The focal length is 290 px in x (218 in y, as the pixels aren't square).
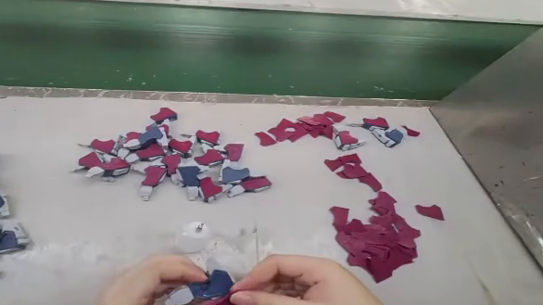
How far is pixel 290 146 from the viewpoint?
0.455 m

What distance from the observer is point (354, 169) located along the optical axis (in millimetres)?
458

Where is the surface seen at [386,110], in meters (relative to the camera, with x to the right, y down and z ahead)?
(0.190, -0.098, 0.557)

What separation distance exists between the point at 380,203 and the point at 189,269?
29.1 cm

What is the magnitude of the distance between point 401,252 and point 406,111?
315 mm

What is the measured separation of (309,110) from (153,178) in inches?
11.85

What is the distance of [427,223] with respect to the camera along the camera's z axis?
43.4cm

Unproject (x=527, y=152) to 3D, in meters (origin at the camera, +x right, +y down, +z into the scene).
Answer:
(0.313, -0.002, 0.447)

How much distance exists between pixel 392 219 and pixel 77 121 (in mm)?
472

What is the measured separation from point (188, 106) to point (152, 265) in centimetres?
32.2

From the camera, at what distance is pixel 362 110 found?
21.27 inches

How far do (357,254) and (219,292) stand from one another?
19.1 centimetres

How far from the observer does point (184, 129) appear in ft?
1.379

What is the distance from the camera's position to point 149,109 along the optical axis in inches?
16.85

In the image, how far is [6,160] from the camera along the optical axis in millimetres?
321

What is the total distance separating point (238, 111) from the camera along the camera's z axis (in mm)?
473

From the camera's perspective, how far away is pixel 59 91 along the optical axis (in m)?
0.410

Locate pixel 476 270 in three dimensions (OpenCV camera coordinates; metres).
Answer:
(0.235, 0.185, 0.412)
